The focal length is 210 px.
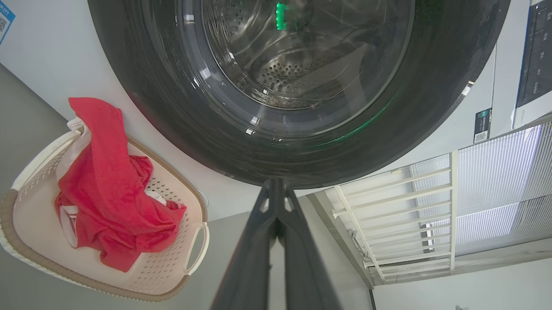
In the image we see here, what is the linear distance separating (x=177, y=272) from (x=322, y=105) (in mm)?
408

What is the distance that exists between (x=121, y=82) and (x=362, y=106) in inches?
14.38

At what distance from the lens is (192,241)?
429 millimetres

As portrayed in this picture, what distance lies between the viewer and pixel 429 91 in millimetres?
274

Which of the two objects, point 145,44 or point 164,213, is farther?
point 164,213

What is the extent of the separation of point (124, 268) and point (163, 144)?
0.786ft

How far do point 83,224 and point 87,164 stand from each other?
105mm

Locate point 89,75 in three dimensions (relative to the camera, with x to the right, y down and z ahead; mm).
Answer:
(-308, -121, 332)

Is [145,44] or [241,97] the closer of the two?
[145,44]

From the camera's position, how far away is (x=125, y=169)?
334 millimetres

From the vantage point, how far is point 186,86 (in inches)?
12.36

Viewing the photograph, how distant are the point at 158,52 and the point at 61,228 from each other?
34.5 cm

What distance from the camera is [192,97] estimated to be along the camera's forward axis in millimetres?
323

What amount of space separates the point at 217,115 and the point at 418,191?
1751 millimetres

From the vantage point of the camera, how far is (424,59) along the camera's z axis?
26.1 cm

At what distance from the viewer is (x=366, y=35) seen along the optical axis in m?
0.293

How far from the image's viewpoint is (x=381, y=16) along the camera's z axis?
271mm

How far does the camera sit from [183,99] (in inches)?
12.55

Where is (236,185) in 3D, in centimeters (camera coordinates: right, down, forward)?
(-8.7, 8.4, 46.9)

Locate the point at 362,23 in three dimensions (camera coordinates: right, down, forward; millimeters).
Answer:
(122, -174, 285)
